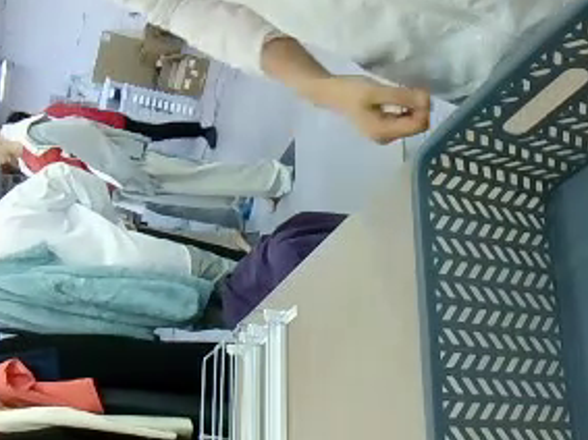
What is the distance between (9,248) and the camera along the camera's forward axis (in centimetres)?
226.7

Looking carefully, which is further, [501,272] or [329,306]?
[329,306]

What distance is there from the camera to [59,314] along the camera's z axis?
7.552 feet

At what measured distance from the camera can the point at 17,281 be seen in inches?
88.82

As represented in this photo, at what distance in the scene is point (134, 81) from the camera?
569.4 cm

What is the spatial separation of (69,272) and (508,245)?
6.442 ft

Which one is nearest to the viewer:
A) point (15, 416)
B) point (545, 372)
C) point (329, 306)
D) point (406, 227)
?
point (545, 372)

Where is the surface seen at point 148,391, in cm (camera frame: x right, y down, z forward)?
(-45.0, 51.7, 223.1)

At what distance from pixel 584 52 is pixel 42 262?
2.111 meters

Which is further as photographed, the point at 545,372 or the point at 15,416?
the point at 15,416

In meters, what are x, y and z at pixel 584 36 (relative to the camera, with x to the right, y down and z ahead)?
(0.185, -0.121, 0.451)

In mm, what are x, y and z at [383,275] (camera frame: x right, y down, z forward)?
(101, 62, 845)

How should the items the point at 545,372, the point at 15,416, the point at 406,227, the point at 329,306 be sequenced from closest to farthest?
the point at 545,372
the point at 406,227
the point at 329,306
the point at 15,416

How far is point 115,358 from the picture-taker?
2.254 metres

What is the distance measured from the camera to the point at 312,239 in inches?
63.24

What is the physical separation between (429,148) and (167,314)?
2002mm

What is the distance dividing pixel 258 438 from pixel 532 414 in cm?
70.1

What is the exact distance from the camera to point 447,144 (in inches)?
21.26

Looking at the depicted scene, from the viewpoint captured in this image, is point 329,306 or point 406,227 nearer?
point 406,227

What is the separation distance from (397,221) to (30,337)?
5.753ft

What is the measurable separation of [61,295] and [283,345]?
1.399 meters

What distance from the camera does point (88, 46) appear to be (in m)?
5.895

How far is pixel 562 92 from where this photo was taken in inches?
23.35
